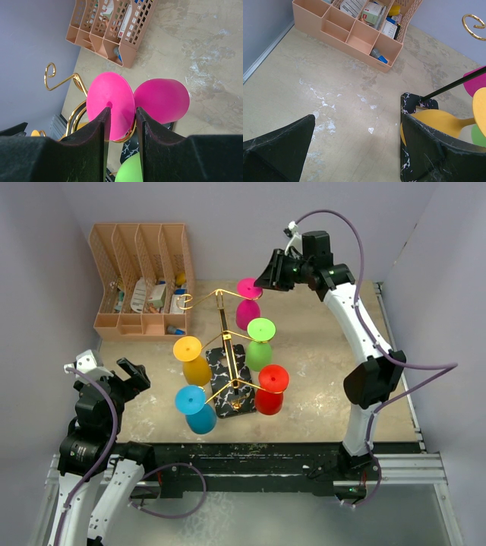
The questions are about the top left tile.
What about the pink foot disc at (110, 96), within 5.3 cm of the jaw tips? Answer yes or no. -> yes
